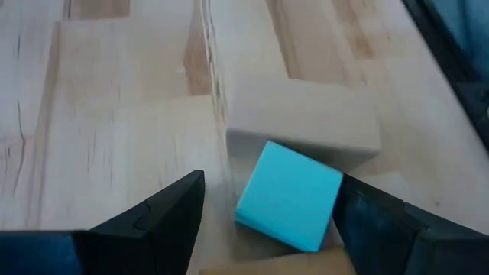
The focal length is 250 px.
Aligning the claw with the pale wooden block at column 306, row 121 in the gripper's frame takes 0.013 meters to the right and 0.029 meters up.
The left-right offset of the teal cube at column 289, row 194 with respect to the end effector is 0.005 meters to the right.
